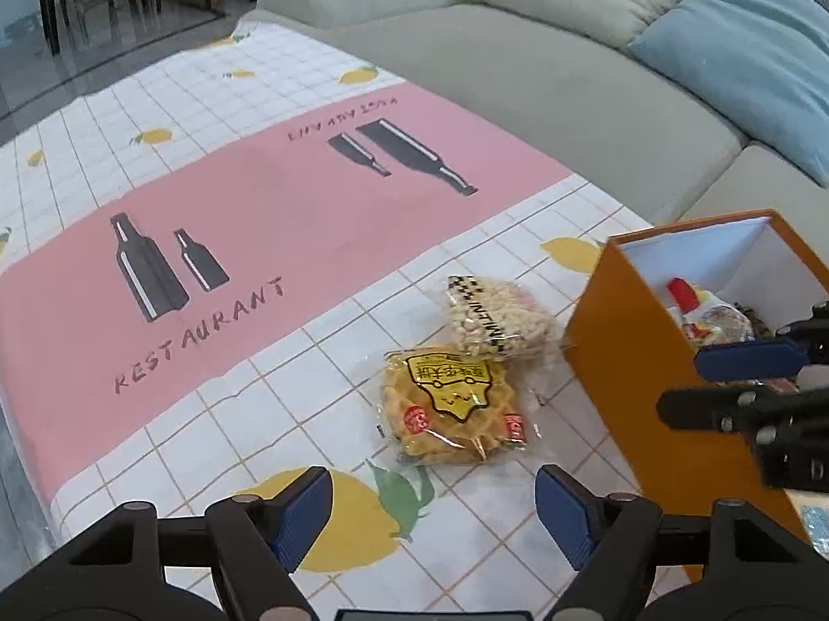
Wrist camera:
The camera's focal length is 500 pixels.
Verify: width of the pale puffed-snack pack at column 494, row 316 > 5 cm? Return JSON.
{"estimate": true}
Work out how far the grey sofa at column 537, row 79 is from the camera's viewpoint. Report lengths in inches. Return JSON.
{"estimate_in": 26.1}
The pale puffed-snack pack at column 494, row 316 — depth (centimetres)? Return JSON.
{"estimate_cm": 34.8}
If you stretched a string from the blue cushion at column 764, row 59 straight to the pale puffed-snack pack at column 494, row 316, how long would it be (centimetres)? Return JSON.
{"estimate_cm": 75.5}
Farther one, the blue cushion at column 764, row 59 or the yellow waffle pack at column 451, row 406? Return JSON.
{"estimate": "blue cushion"}
